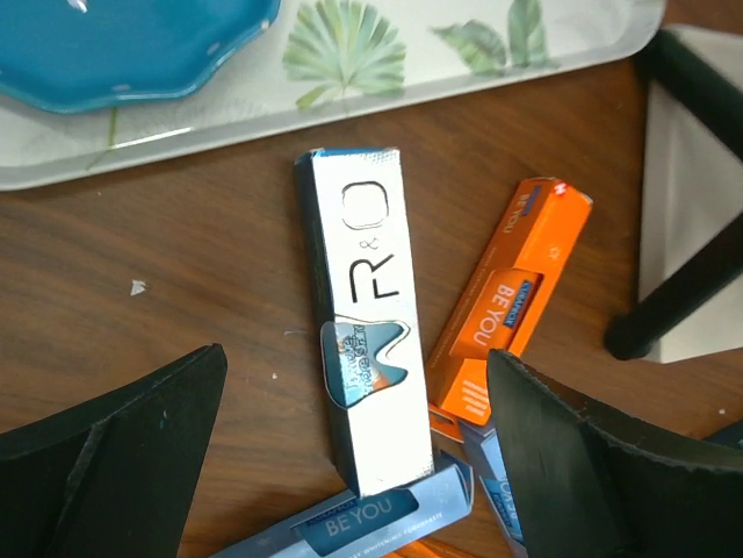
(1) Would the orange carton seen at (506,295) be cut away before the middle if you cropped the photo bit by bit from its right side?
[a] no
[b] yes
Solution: [b]
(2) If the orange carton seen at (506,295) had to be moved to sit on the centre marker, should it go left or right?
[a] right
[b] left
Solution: [b]
